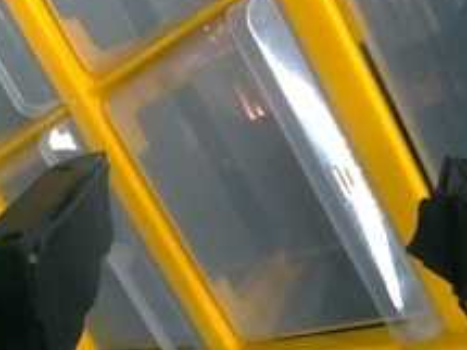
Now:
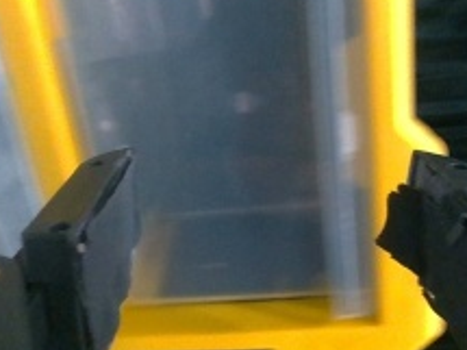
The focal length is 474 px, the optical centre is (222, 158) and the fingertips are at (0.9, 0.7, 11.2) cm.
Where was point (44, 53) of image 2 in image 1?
[358, 59]
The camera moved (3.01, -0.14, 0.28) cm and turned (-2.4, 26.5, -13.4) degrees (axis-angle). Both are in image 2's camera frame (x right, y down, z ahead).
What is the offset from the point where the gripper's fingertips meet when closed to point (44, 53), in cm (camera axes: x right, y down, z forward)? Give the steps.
Same point in image 1: (358, 59)
Lens distortion: small
Corrected for the turn = (358, 59) rotated by (2.4, -26.5, 13.4) degrees = (158, 50)
Parallax in x = 158 - 44 = 114 px
Pixels from centre = 158 - 222 = -64 px
Depth = (focal length × move right - pixels from centre × move ahead) / parallax = (474 × 3.01 - (-64) × 0.28) / 114 = (1426.74 - (-17.92)) / 114 = 1444.66 / 114 = 12.7 cm
Right of the camera = (x - centre x) × depth / focal length = (44 - 222) × 12.7 / 474 = -4.8 cm
Down from the camera = (y - centre y) × depth / focal length = (53 - 158) × 12.7 / 474 = -2.8 cm
From the fingertips = (right, down, depth) - fingertips = (-4.8, -2.8, 12.7) - (0.9, 0.7, 11.2) = (-5.7, -3.5, 1.5) cm
Between the fingers? no
